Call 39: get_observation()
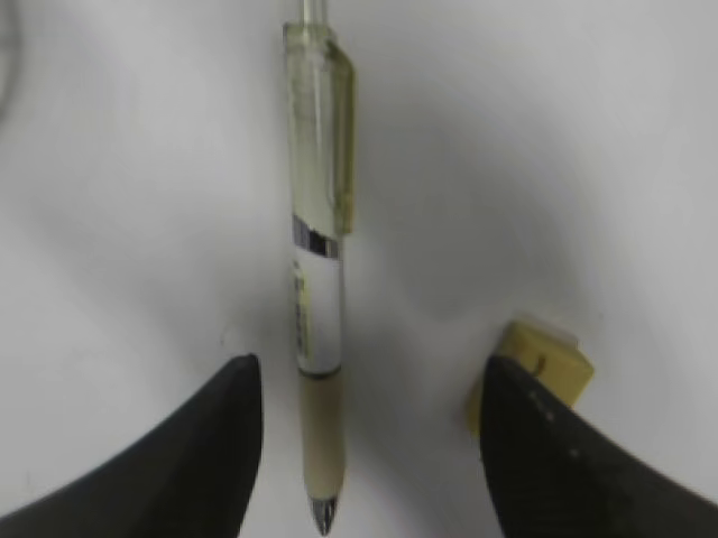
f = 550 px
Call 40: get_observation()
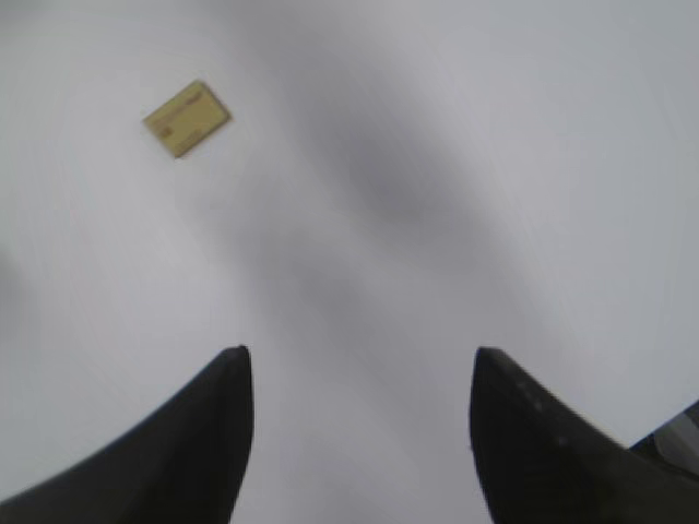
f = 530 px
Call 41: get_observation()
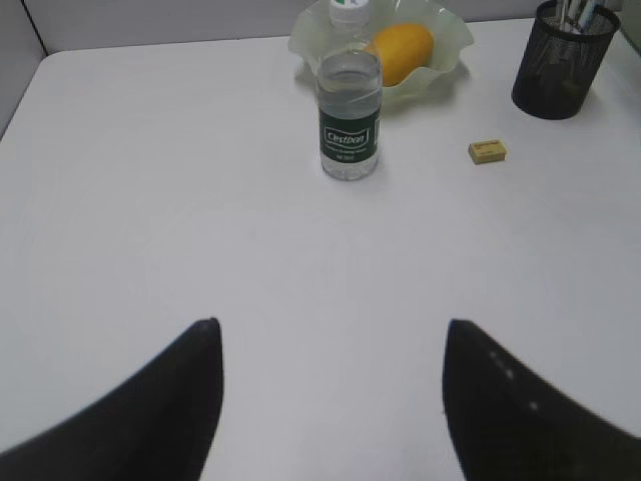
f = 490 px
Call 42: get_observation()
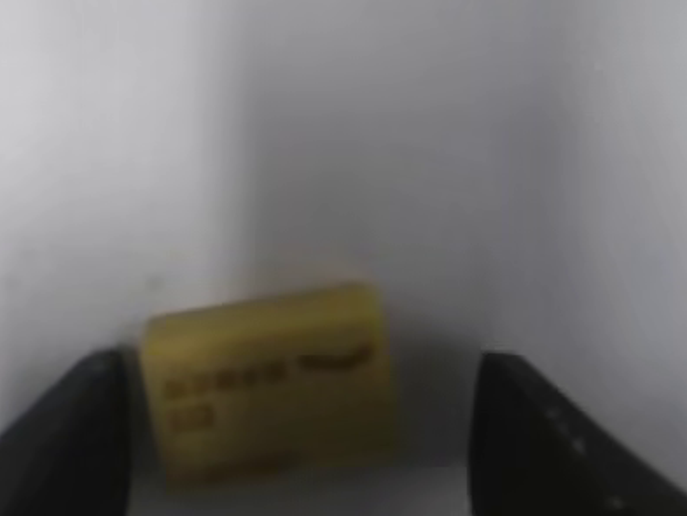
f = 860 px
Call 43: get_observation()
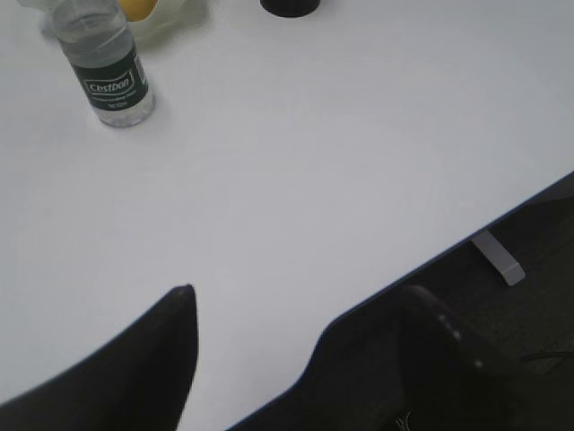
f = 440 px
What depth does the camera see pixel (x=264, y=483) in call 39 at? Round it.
approximately 16 cm

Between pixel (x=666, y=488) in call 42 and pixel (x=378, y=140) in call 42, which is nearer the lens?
pixel (x=666, y=488) in call 42

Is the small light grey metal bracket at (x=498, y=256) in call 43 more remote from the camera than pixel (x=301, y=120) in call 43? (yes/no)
yes

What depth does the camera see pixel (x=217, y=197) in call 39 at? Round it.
approximately 14 cm

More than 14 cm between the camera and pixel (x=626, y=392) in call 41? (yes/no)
yes

